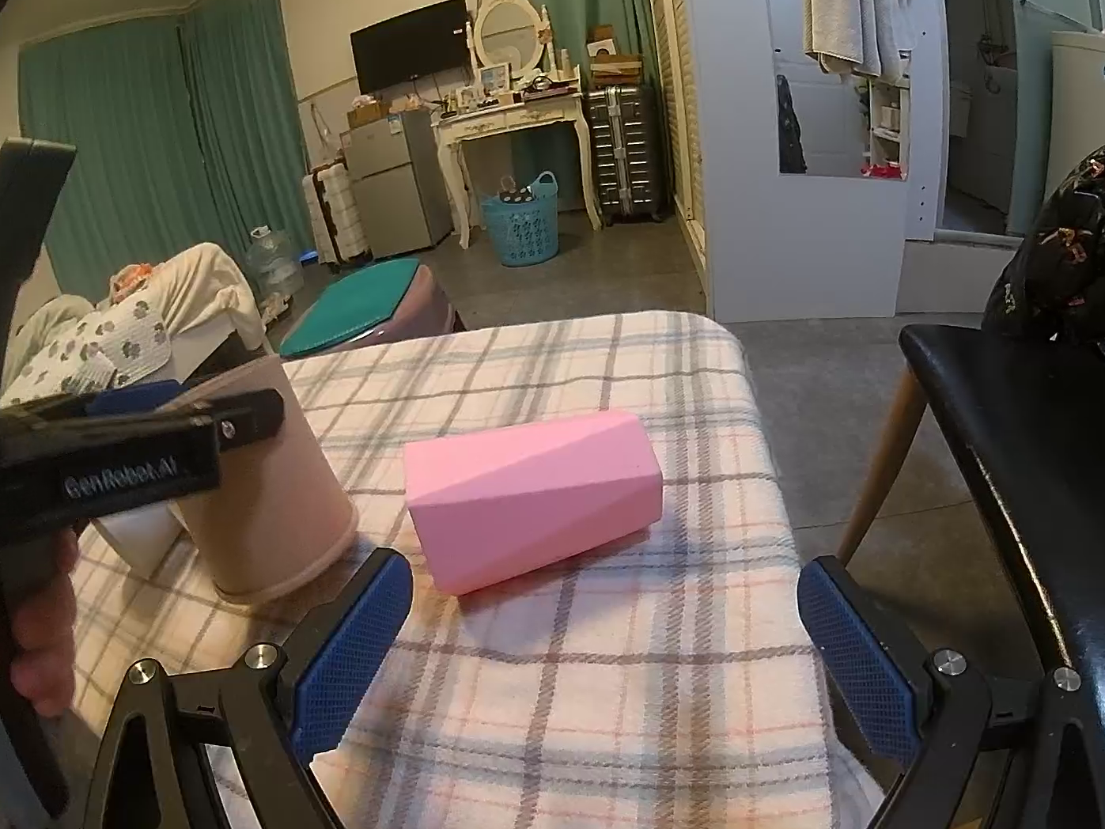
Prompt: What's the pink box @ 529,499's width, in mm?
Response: It's about 56 millimetres across.

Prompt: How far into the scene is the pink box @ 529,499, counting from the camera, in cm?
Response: That's 17.3 centimetres.

